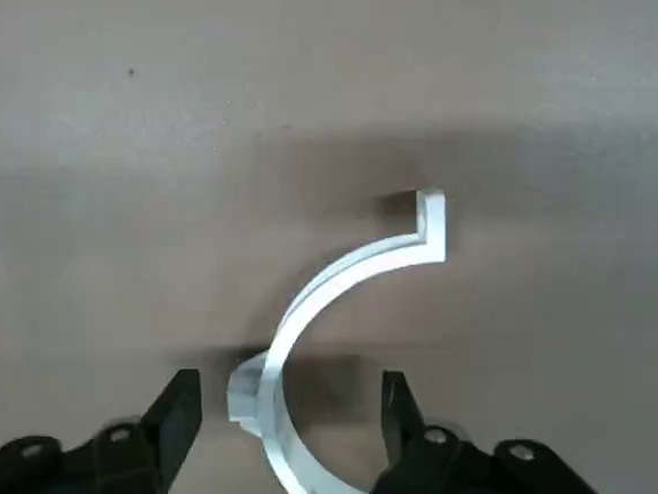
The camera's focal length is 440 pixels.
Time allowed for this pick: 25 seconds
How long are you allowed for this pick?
You are allowed 25 seconds for this pick.
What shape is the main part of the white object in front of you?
A curved arc
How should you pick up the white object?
Close your jaws gently on its curved band so that it doesn't bend or slip.
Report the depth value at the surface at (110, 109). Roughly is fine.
150 mm
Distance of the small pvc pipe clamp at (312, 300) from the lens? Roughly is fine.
139 mm
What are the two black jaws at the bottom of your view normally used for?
Gripping objects
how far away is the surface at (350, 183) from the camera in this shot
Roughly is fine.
153 mm
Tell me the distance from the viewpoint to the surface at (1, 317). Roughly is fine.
166 mm
